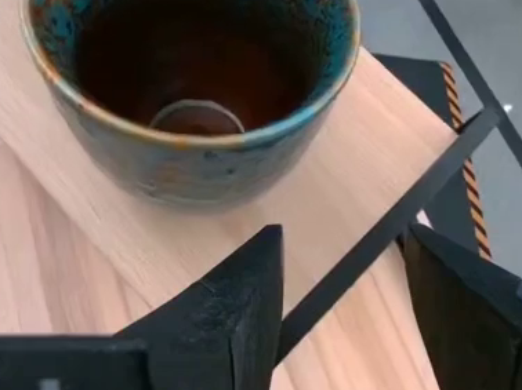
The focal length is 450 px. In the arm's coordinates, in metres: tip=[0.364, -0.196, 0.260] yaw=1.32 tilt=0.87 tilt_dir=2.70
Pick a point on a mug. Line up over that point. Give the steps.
Mug: at (194, 51)
Where the gripper would land: (273, 315)
Error right in the image: about -0.049 m
Error up in the image: about 0.102 m
Image right, in the arm's axes = (cos(yaw), sin(yaw)) = (cos(1.32), sin(1.32)) = (0.248, 0.969)
Image up, in the arm's axes = (-sin(yaw), cos(yaw)) = (-0.969, 0.248)
Move = error right * image right + error up * image up = -0.049 * (0.248, 0.969) + 0.102 * (-0.969, 0.248) = (-0.111, -0.022) m
Target = tip + move = (0.364, -0.196) + (-0.111, -0.022) = (0.253, -0.218) m
Length of the move = sqrt((-0.111)^2 + (-0.022)^2) = 0.113 m
Already lined up (within 0.02 m)? 0.113 >= 0.02, so no
